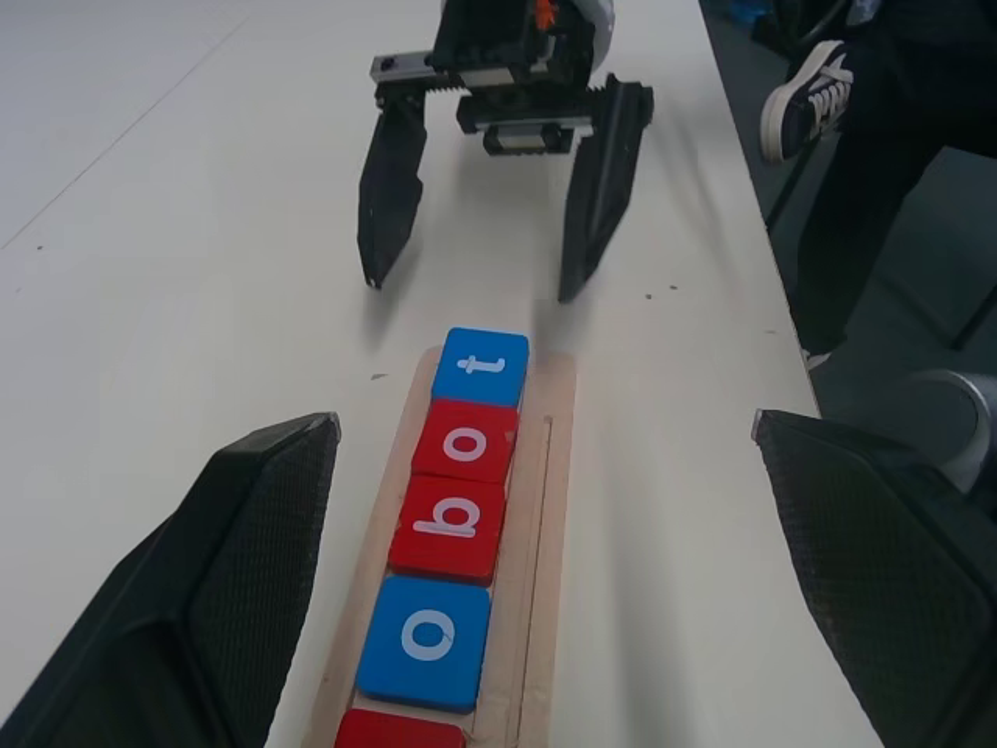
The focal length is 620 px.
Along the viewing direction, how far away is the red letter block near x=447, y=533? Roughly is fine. 18 cm
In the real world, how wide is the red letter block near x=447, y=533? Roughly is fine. 3 cm
